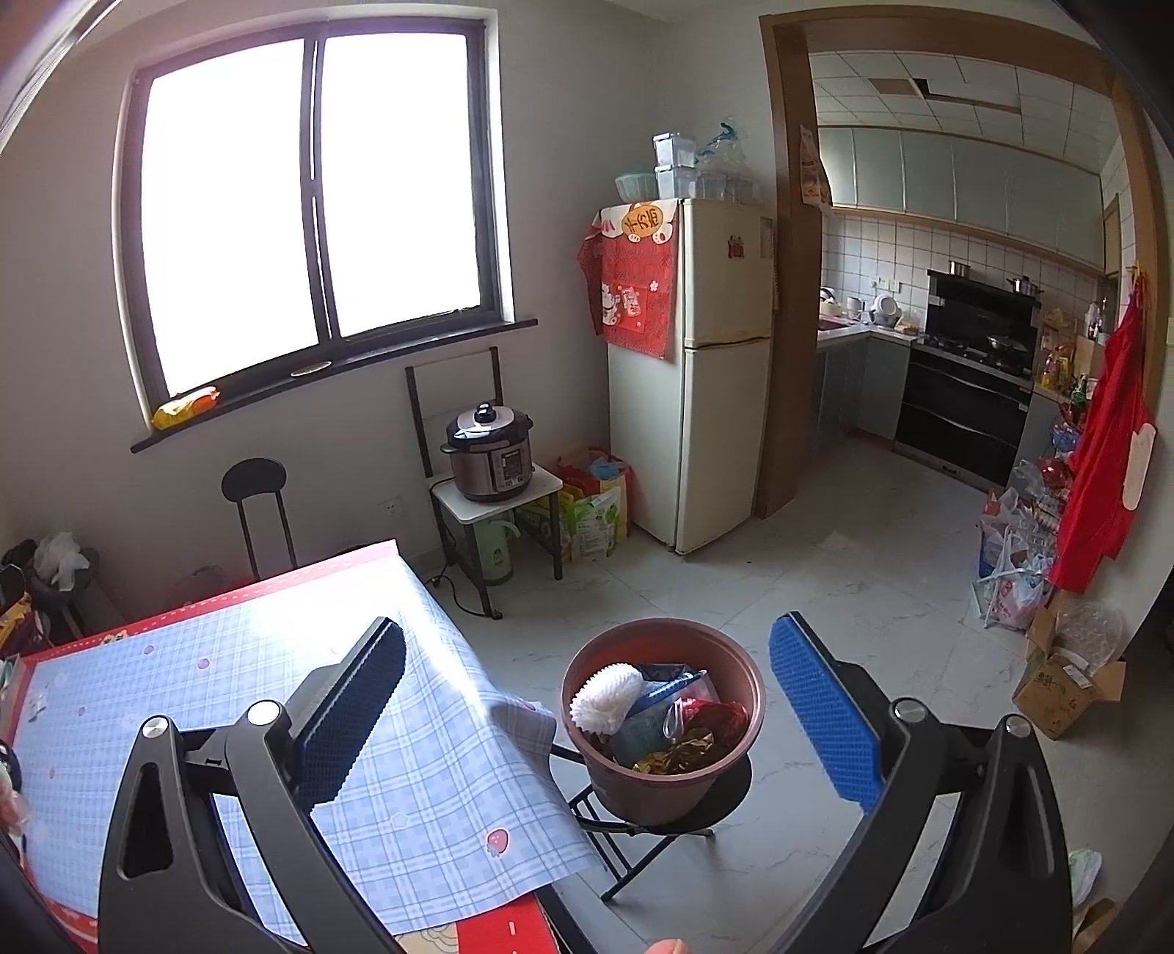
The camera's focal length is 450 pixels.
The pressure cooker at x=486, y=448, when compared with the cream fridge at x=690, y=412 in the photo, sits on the left.
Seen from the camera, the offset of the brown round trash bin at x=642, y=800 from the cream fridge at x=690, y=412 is 293 millimeters left, 656 millimeters down and 1045 millimeters back.
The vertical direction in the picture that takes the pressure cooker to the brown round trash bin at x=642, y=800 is down.
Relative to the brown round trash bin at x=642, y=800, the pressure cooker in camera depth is farther.
